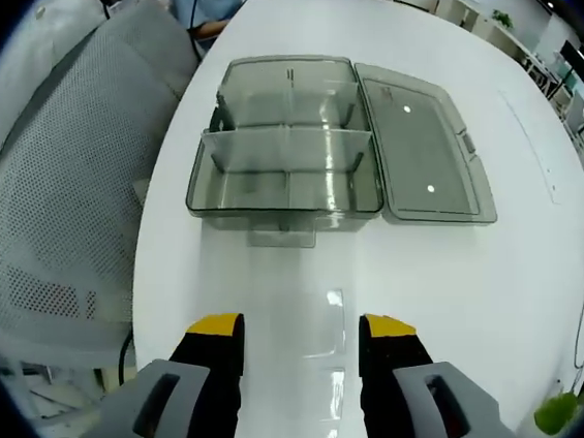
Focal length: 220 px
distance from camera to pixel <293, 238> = 115 mm.
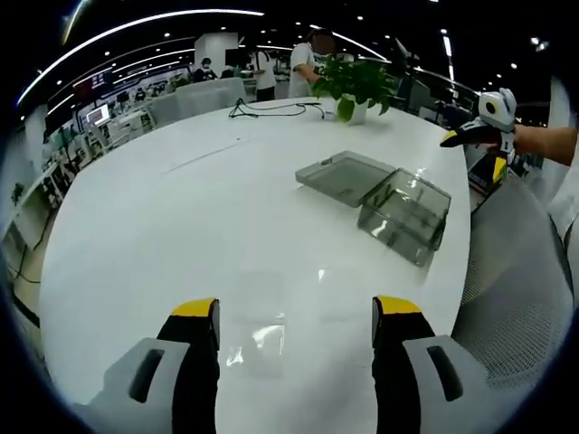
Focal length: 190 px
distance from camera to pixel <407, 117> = 1184 mm.
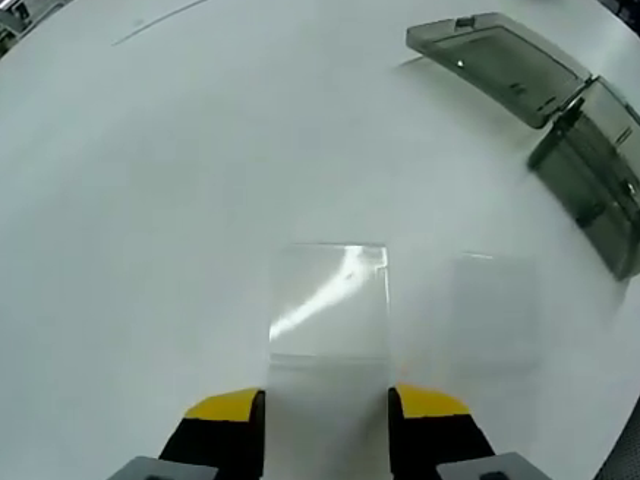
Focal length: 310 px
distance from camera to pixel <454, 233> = 150 mm.
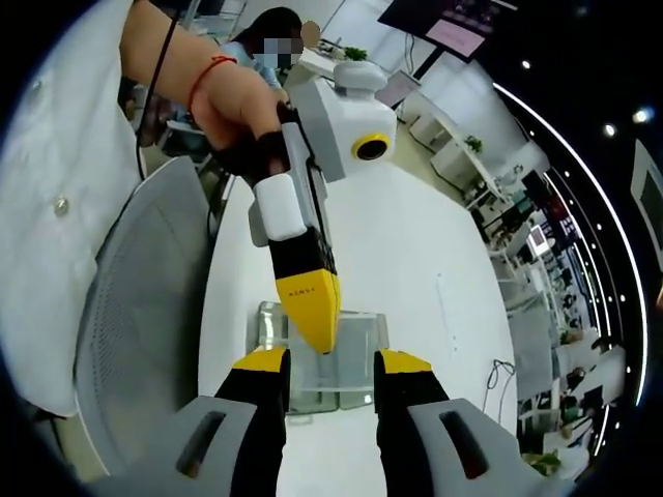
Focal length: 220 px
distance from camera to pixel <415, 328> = 459 mm.
